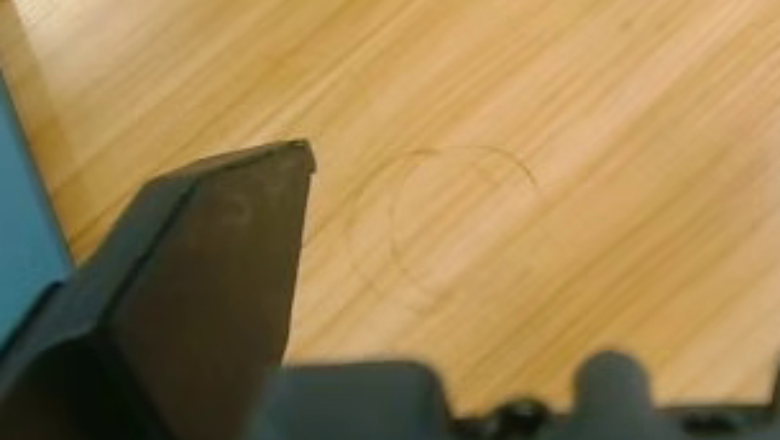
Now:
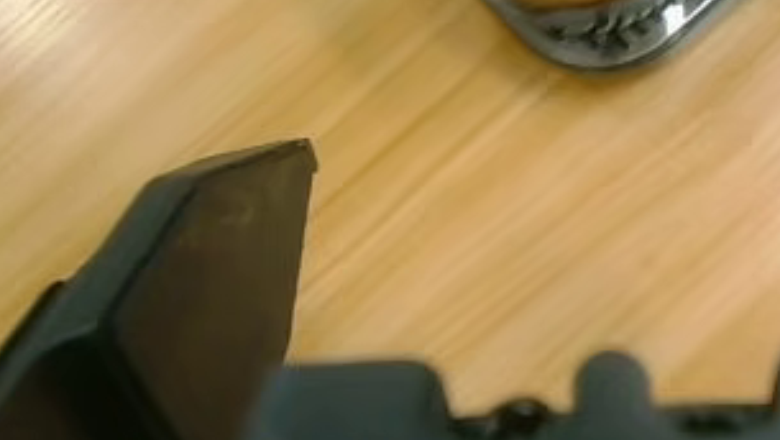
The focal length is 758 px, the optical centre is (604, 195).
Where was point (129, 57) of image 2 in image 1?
out of view
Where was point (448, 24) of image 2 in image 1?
out of view
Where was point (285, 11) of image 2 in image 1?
out of view
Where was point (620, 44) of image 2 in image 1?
out of view
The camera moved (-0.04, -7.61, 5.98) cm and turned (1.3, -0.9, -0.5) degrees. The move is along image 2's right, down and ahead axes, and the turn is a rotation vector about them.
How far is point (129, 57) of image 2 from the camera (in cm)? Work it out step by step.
Match in image 1: out of view, so can't triangulate
Estimated depth ≈ 24.2 cm
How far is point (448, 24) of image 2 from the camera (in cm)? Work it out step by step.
Match in image 1: out of view, so can't triangulate
Estimated depth ≈ 23.8 cm
